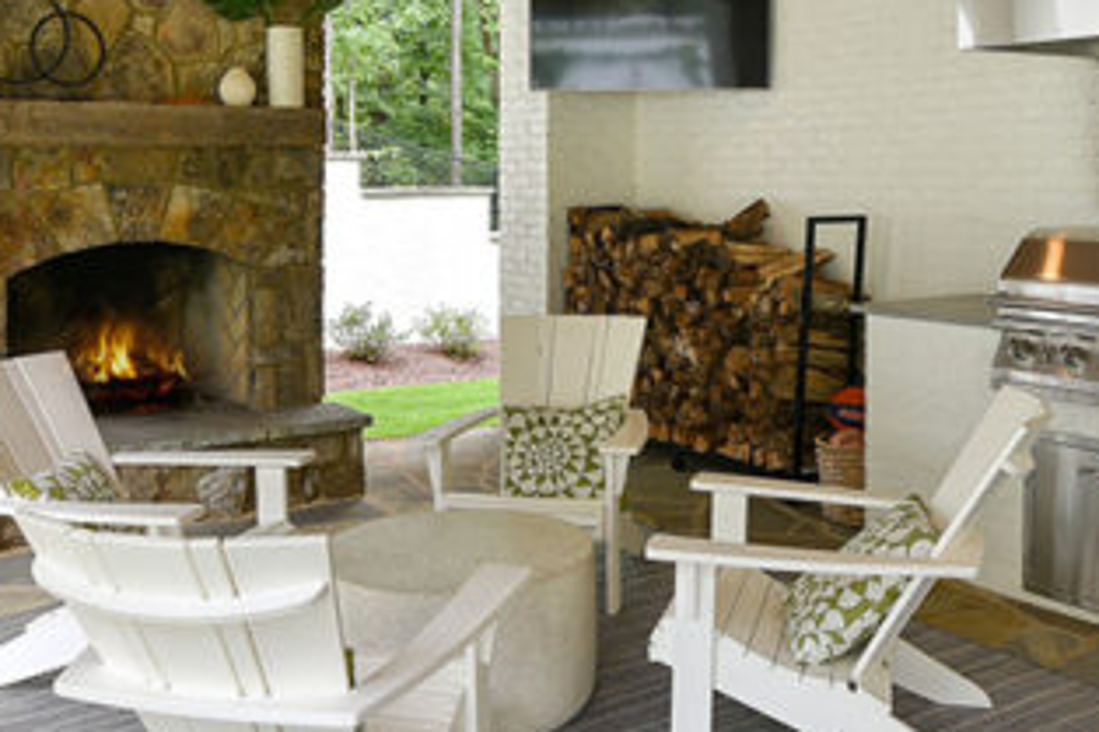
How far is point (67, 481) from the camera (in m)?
3.24
